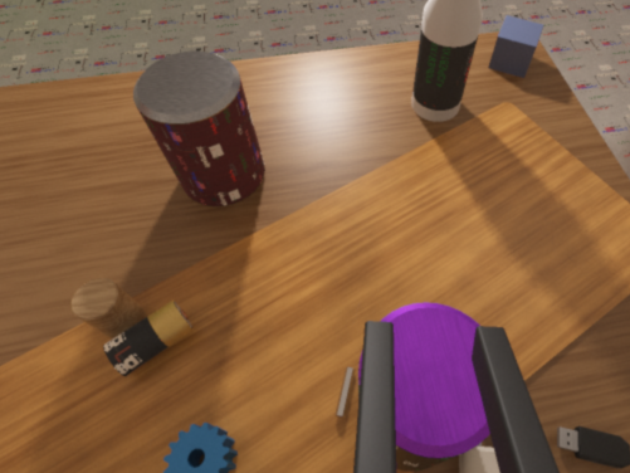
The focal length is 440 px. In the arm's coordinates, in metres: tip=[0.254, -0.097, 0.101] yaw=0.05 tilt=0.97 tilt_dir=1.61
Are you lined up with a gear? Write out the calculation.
Gear: pixel (191, 457)
Spot straight below the gripper: (417, 374)
Offset right in the image ≈ -0.124 m
Offset up in the image ≈ -0.031 m
Image right, in the arm's axes = (cos(yaw), sin(yaw)) = (cos(0.05), sin(0.05)) = (0.999, 0.050)
Image up, in the arm's axes = (-sin(yaw), cos(yaw)) = (-0.050, 0.999)
Move = offset right × image right + offset up × image up = -0.124 × (0.999, 0.050) + (-0.031) × (-0.050, 0.999) = (-0.122, -0.037) m
Target = tip + move = (0.254, -0.097) + (-0.122, -0.037) = (0.132, -0.134) m
Distance to move = √((-0.122)² + (-0.037)²) = 0.127 m
Lined up (within 0.02 m)? 0.127 ≥ 0.02, so no
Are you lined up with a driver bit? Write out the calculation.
Driver bit: pixel (345, 393)
Spot straight below the gripper: (417, 374)
Offset right in the image ≈ -0.035 m
Offset up in the image ≈ 0.012 m, after correcting for the viewing angle (in raw pixels, the point is below the landing spot)
Image right, in the arm's axes = (cos(yaw), sin(yaw)) = (cos(0.05), sin(0.05)) = (0.999, 0.050)
Image up, in the arm's axes = (-sin(yaw), cos(yaw)) = (-0.050, 0.999)
Move = offset right × image right + offset up × image up = -0.035 × (0.999, 0.050) + 0.012 × (-0.050, 0.999) = (-0.036, 0.010) m
Target = tip + move = (0.254, -0.097) + (-0.036, 0.010) = (0.218, -0.087) m
Distance to move = √((-0.036)² + 0.010²) = 0.037 m
Lined up (within 0.02 m)? 0.037 ≥ 0.02, so no
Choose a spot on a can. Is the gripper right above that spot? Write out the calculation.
Can: pixel (434, 385)
Spot straight below the gripper: (417, 374)
Offset right in the image ≈ 0.008 m
Offset up in the image ≈ -0.004 m
Image right, in the arm's axes = (cos(yaw), sin(yaw)) = (cos(0.05), sin(0.05)) = (0.999, 0.050)
Image up, in the arm's axes = (-sin(yaw), cos(yaw)) = (-0.050, 0.999)
Move = offset right × image right + offset up × image up = 0.008 × (0.999, 0.050) + (-0.004) × (-0.050, 0.999) = (0.008, -0.004) m
Target = tip + move = (0.254, -0.097) + (0.008, -0.004) = (0.262, -0.101) m
Distance to move = √(0.008² + (-0.004)²) = 0.009 m
Lined up (within 0.02 m)? 0.009 < 0.02, so yes
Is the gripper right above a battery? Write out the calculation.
Battery: pixel (147, 339)
Spot straight below the gripper: (417, 374)
Offset right in the image ≈ -0.168 m
Offset up in the image ≈ 0.035 m
Image right, in the arm's axes = (cos(yaw), sin(yaw)) = (cos(0.05), sin(0.05)) = (0.999, 0.050)
Image up, in the arm's axes = (-sin(yaw), cos(yaw)) = (-0.050, 0.999)
Move = offset right × image right + offset up × image up = -0.168 × (0.999, 0.050) + 0.035 × (-0.050, 0.999) = (-0.170, 0.027) m
Target = tip + move = (0.254, -0.097) + (-0.170, 0.027) = (0.084, -0.070) m
Distance to move = √((-0.170)² + 0.027²) = 0.172 m
Lined up (within 0.02 m)? 0.172 ≥ 0.02, so no
